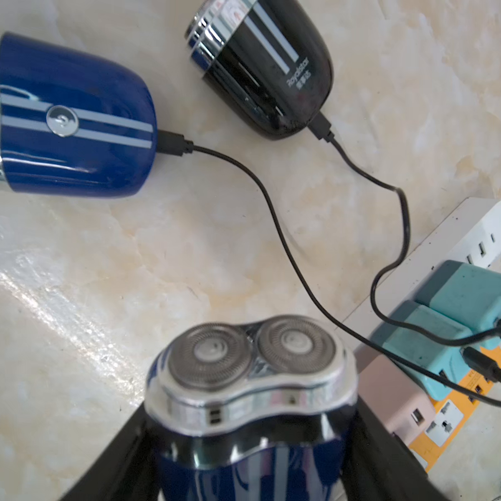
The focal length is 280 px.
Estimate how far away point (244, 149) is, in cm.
16.5
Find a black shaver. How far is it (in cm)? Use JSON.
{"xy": [261, 65], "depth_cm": 12.9}
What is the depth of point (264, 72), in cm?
13.0
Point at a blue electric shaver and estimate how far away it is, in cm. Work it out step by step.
Location: (249, 380)
Opposite edges: (144, 407), (355, 407)
Size in the image = 355 − 144 = 211 px
Physical size ≈ 5.3 cm
Distance from the camera = focal length × physical size / size in the image = 280 × 5.3 / 211 = 7.0 cm
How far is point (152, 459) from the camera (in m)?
0.079
